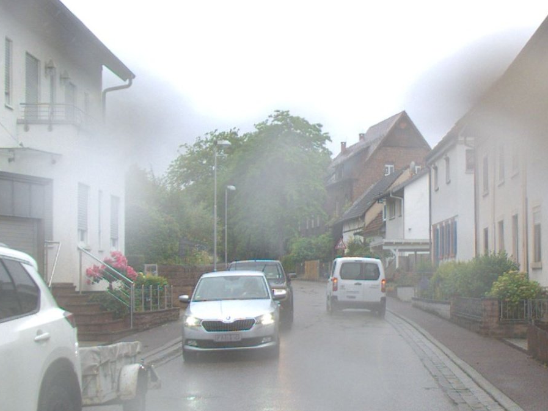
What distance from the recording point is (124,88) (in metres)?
30.9

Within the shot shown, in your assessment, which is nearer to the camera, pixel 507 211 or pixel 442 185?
pixel 507 211

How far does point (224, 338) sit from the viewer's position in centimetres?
1655

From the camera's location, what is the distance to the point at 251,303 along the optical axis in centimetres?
1690

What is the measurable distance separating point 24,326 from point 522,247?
74.7ft

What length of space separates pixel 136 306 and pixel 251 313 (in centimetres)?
727

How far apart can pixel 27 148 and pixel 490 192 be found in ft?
56.0

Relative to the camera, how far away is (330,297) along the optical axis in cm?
3046

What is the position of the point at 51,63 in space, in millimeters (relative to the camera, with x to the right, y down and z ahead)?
(-5530, -3363, 25775)

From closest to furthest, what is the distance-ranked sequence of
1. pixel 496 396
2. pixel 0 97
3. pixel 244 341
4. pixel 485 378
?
pixel 496 396
pixel 485 378
pixel 244 341
pixel 0 97

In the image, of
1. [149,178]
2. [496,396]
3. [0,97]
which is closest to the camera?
[496,396]

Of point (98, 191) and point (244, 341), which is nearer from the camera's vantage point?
point (244, 341)

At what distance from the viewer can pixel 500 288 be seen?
68.7 ft

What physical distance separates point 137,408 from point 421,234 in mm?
53840

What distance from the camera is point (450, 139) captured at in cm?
4510

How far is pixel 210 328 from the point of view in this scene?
16.5 m

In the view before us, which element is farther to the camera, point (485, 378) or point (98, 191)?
point (98, 191)

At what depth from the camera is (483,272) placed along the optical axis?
25242 millimetres

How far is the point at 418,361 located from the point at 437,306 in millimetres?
13983

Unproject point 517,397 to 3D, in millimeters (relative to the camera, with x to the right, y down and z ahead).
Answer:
(2856, 2145, 11294)

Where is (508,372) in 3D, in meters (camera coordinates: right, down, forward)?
(3.37, 2.29, 13.87)

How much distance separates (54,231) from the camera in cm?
2342

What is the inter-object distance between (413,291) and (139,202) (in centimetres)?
1246
